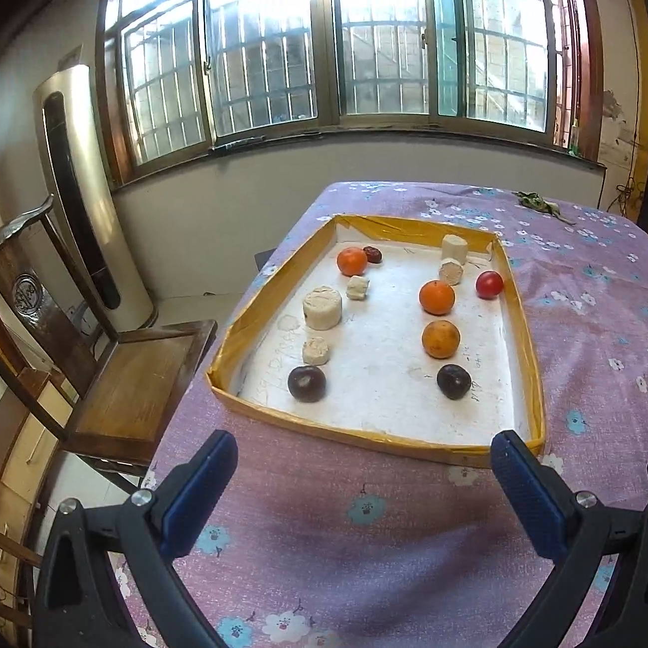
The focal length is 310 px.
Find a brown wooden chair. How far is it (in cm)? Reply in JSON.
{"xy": [133, 369], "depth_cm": 63.4}
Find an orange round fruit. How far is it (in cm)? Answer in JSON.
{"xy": [351, 260], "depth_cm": 33.4}
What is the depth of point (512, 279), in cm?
27.8
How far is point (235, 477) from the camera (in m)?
0.18
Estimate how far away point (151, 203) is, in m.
1.30
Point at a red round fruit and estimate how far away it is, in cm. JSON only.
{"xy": [488, 284], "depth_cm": 30.4}
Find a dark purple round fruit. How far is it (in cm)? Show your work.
Pixel: (306, 383)
Edges: (287, 384), (326, 384)
Span in pixels = 326 - 287 = 39 px
True span ~ 2.8 cm
Depth = focal length * true span / span in pixels = 310 * 2.8 / 39 = 22.3 cm
